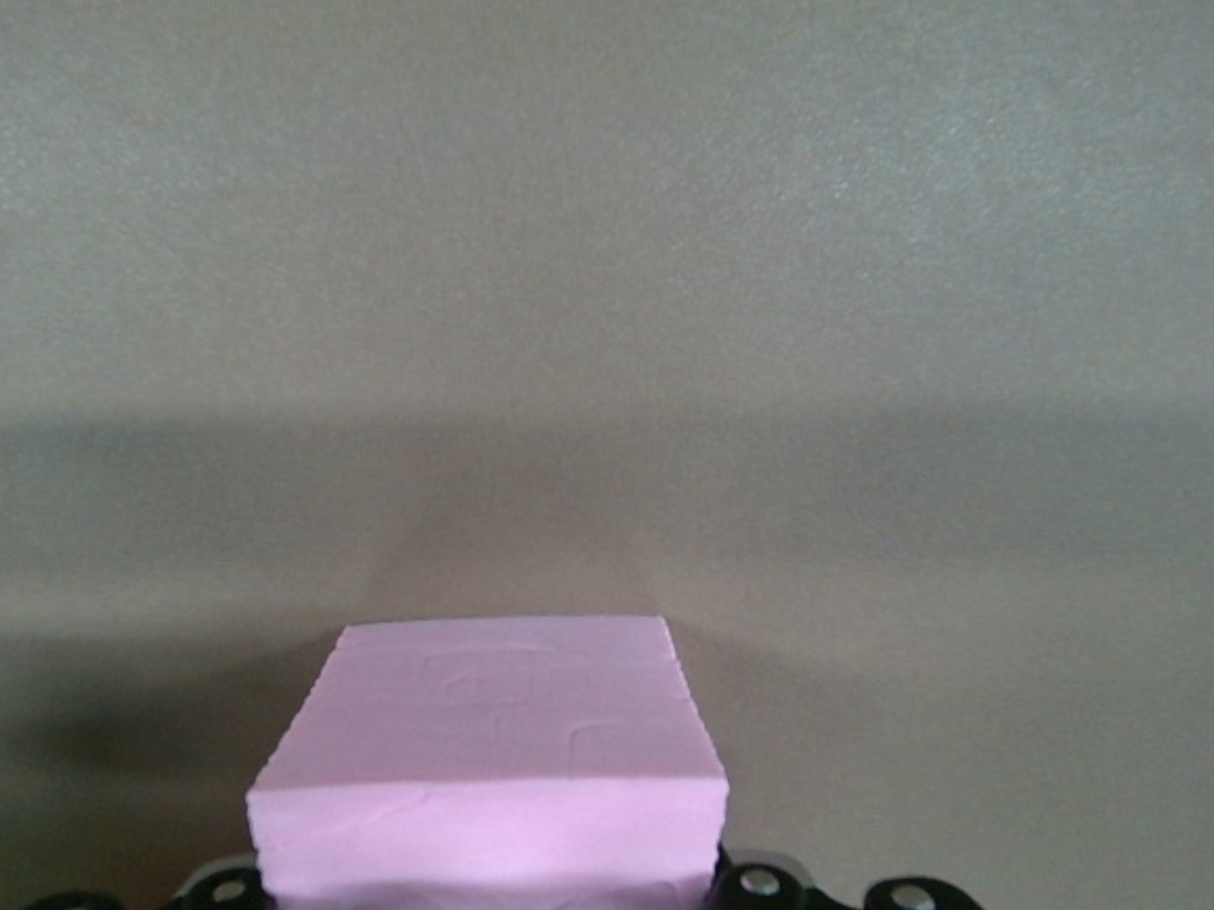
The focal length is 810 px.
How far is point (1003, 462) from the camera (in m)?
0.157
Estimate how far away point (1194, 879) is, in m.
0.177
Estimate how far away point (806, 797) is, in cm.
17.3
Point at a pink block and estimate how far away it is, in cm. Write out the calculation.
Location: (485, 806)
Opposite edges: (248, 811), (724, 811)
Size in the image = 724 - 248 = 476 px
Physical size: about 6.1 cm
Distance from the camera = focal length * physical size / size in the image = 810 * 6.1 / 476 = 10.4 cm
